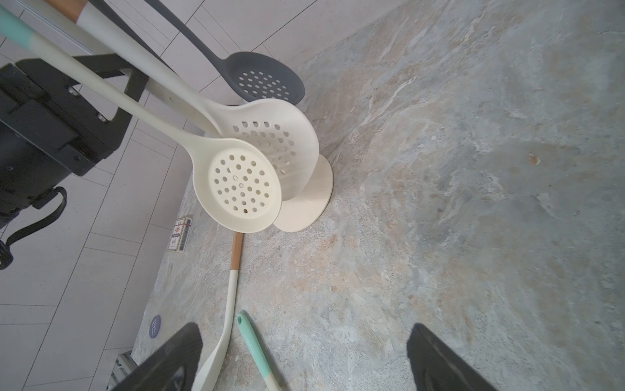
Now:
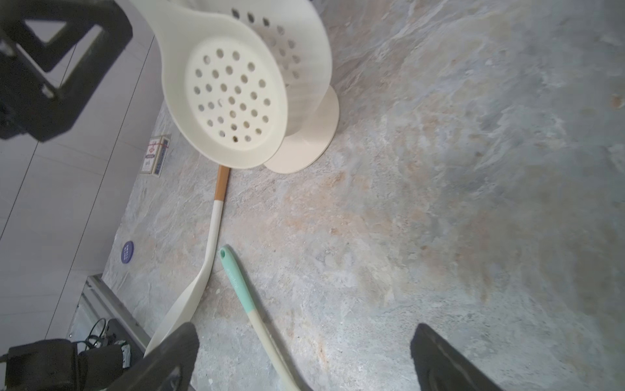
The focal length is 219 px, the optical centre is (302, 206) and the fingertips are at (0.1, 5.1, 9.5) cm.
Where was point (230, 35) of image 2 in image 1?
[237, 146]
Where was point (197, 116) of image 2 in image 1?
[217, 198]
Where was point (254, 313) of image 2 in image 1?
[270, 377]
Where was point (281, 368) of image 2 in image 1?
out of view
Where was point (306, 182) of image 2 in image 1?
[306, 246]
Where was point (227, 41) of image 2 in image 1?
[235, 150]
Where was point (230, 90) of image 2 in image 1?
[240, 179]
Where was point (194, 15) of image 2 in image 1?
[213, 140]
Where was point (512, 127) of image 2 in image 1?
[461, 186]
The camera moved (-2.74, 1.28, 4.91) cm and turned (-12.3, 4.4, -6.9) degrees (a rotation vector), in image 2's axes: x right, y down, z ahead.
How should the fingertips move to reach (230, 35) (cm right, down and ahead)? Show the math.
Same point in image 1: (237, 146)
Lens distortion: small, but non-square pixels can throw off triangulation
Estimated depth ≈ 17.1 cm
Right of the camera ≈ -5.6 cm
Down from the camera ≈ -12.5 cm
Offset = (right, down, depth) − fingertips = (-5.6, -12.5, 17.1) − (0.1, 5.1, 9.5) = (-5.7, -17.6, 7.6) cm
If I closed now, would that point be between the fingertips? no
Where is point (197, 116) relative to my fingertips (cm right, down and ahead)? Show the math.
Same point in image 1: (217, 198)
Lens distortion: small, but non-square pixels can throw off triangulation
Estimated depth ≈ 20.8 cm
Right of the camera ≈ -10.0 cm
Down from the camera ≈ -8.0 cm
Offset = (right, down, depth) − fingertips = (-10.0, -8.0, 20.8) − (0.1, 5.1, 9.5) = (-10.1, -13.1, 11.3) cm
If I closed now, would that point be between the fingertips? no
